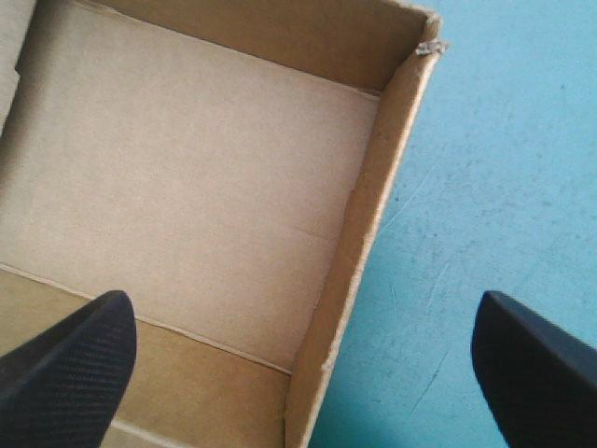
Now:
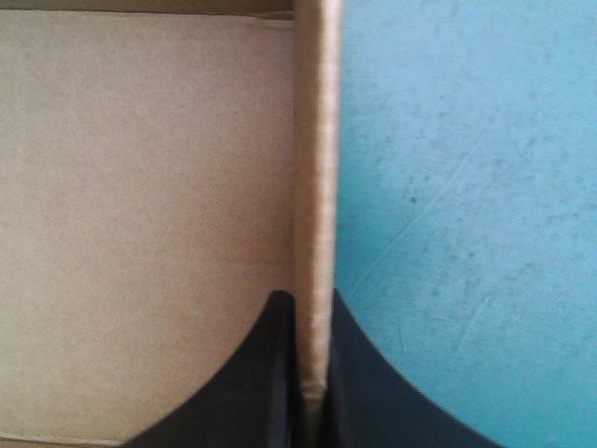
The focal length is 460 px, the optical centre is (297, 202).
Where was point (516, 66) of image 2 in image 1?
[456, 119]
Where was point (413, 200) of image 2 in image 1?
[397, 199]
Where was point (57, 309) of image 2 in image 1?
[166, 267]
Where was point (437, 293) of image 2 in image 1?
[414, 261]
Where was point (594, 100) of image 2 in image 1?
[505, 139]
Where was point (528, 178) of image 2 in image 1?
[468, 186]
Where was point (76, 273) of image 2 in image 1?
[180, 242]
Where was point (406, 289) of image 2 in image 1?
[394, 258]
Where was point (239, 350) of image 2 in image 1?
on the gripper
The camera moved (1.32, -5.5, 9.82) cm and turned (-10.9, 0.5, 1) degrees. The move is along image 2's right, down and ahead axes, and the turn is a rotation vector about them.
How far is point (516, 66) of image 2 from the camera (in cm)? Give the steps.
In image 1: (456, 119)
Lens distortion: small
With the camera's turn undone = (456, 119) rotated by (10.9, -0.5, -1) degrees = (458, 22)
Shift in x = 458 - 516 = -58 px
Pixels from centre = 458 - 297 = 161 px
Depth = (focal length · move right - pixels from centre · move ahead) / shift = (460 · 1.32 - 161 · 9.82) / (-58) = (607.2 - 1581.02) / (-58) = -973.82 / (-58) = 16.8 cm
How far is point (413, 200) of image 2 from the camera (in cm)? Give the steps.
In image 1: (397, 199)
Lens distortion: small
With the camera's turn undone = (397, 199) rotated by (10.9, -0.5, -1) degrees = (394, 109)
Shift in y = 109 - 200 = -91 px
Pixels from centre = 109 - 202 = -93 px
Depth = (focal length · move down - pixels from centre · move ahead) / shift = (460 · (-5.5) - (-93) · 9.82) / (-91) = (-2530 - (-913.26)) / (-91) = -1616.74 / (-91) = 17.8 cm
